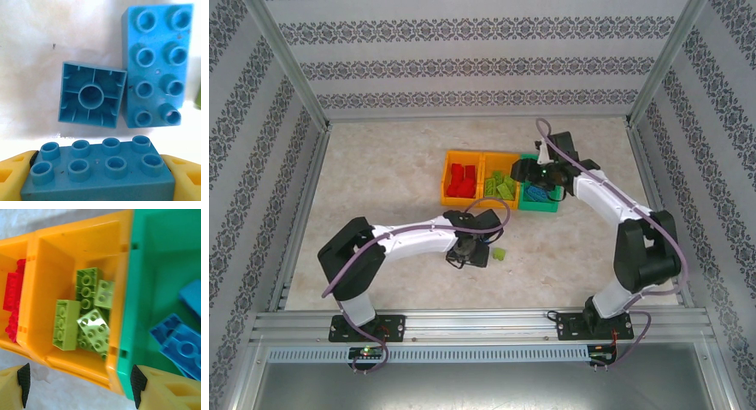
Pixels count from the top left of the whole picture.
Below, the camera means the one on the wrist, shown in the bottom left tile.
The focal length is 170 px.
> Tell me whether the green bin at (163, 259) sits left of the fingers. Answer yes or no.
no
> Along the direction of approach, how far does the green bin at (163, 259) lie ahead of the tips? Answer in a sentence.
Looking down the gripper's axis, the fingertips are behind the green bin at (163, 259) by 13.0 centimetres.
